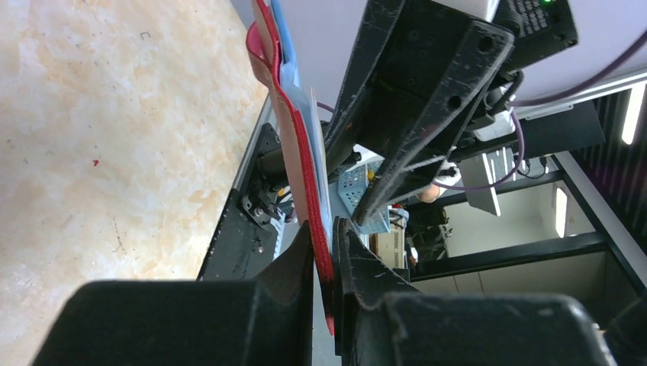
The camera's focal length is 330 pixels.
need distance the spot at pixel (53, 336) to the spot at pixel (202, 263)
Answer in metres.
0.361 m
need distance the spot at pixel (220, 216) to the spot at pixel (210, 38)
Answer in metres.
0.275 m
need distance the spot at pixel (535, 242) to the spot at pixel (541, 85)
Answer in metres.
4.040 m
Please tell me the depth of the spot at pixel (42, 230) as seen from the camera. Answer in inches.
9.0 in
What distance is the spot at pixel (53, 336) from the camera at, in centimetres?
3.1 cm
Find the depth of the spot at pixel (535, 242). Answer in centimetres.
405.3 cm
